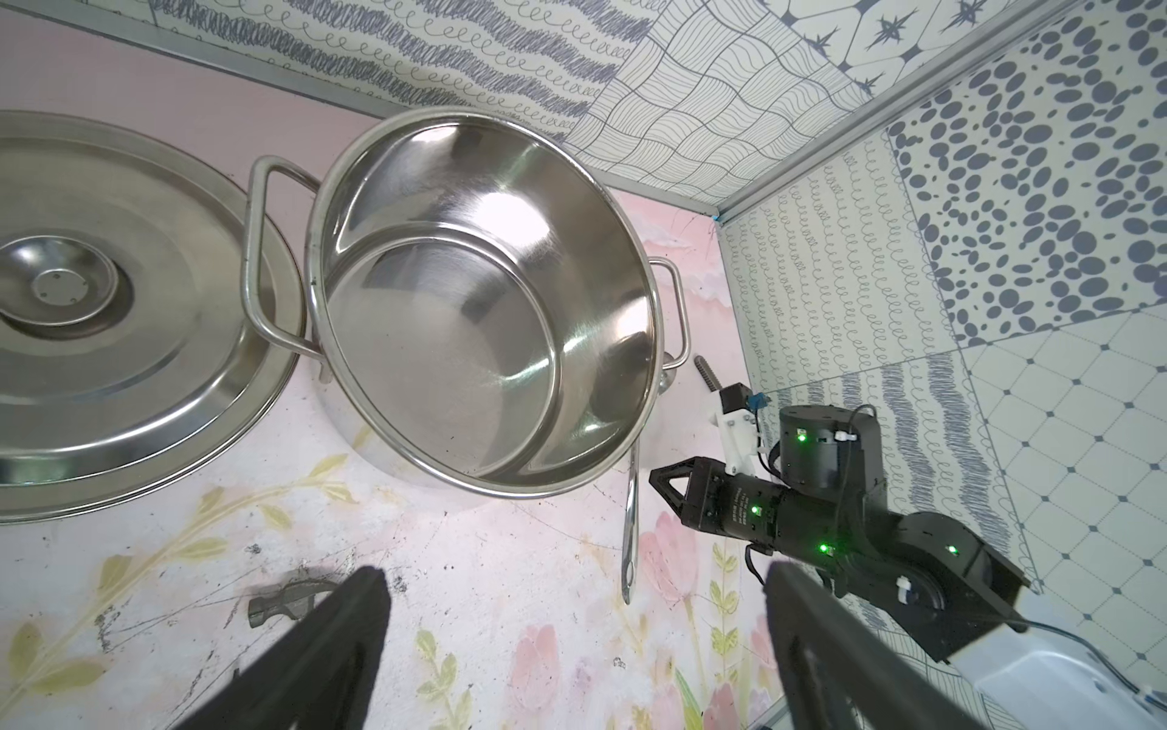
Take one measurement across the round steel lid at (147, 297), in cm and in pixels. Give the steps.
Physical size: about 25.7 cm
Edges: (147, 138), (147, 491)
Size in the image = 491 - 138 = 353 px
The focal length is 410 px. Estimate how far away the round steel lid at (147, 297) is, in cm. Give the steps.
Distance from the camera = focal length * physical size / size in the image = 410 * 25.7 / 353 = 29.8 cm
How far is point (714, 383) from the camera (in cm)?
63.2
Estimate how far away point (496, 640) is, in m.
0.378
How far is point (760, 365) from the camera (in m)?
0.772
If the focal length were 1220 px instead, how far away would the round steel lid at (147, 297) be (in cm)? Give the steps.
Distance from the camera = focal length * physical size / size in the image = 1220 * 25.7 / 353 = 88.8 cm
